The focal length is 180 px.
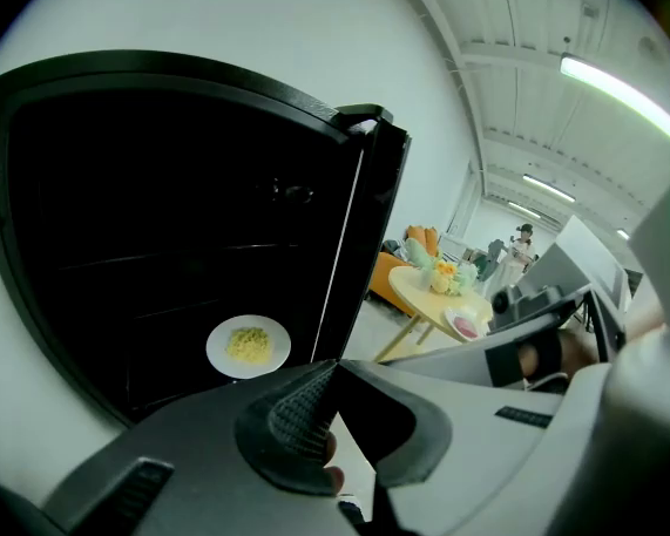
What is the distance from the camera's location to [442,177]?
192.8 centimetres

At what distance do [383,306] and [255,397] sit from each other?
72.55 inches

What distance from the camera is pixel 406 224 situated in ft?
5.792

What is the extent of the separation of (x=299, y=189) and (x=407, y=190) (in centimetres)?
156.4

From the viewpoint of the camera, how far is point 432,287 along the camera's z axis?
0.649 meters

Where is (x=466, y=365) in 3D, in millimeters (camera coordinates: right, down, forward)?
(58, 43, 62)

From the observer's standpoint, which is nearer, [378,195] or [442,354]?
[442,354]

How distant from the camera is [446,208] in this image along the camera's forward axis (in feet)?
8.249

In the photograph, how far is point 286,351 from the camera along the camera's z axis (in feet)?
0.967

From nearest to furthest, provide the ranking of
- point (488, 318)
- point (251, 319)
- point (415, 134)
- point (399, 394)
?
point (399, 394) < point (251, 319) < point (488, 318) < point (415, 134)

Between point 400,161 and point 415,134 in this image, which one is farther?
point 415,134

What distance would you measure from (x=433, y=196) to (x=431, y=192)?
139mm

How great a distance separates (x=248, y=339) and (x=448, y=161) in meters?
2.698

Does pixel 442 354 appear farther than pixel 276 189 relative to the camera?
No

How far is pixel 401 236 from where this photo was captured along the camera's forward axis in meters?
1.814

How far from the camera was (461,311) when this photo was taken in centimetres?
52.8

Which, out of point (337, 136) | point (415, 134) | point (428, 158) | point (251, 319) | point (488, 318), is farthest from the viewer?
point (428, 158)

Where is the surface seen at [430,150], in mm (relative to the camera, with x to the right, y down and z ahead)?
(931, -1161, 1451)

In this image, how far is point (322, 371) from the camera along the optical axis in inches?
3.48

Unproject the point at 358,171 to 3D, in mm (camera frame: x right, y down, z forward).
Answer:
(30, -124, 212)

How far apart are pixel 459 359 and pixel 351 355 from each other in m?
1.201

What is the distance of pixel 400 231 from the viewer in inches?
68.39

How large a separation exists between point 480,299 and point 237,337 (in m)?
0.996
